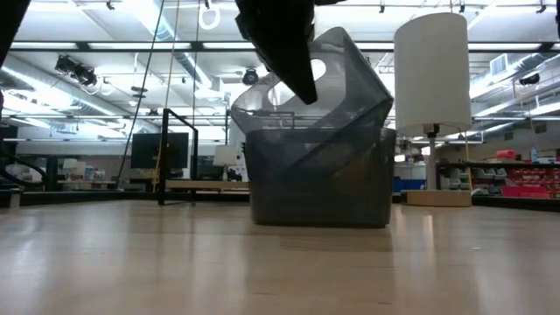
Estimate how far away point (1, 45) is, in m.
0.37
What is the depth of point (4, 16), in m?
0.36
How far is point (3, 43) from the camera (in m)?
0.37
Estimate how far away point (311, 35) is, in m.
0.27
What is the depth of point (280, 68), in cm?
23.8
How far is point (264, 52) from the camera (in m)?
0.23
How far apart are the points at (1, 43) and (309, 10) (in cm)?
41.0
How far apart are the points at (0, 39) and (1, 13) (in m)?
0.03
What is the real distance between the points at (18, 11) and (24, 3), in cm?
1.3
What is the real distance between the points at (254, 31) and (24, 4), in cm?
35.4
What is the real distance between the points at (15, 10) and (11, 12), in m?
0.005
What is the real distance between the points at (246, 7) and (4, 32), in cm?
34.7
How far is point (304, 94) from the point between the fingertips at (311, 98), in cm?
0.9
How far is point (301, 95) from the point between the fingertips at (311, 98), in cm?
0.9
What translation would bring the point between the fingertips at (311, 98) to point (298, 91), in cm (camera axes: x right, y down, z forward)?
-1.2, -0.5, -0.5
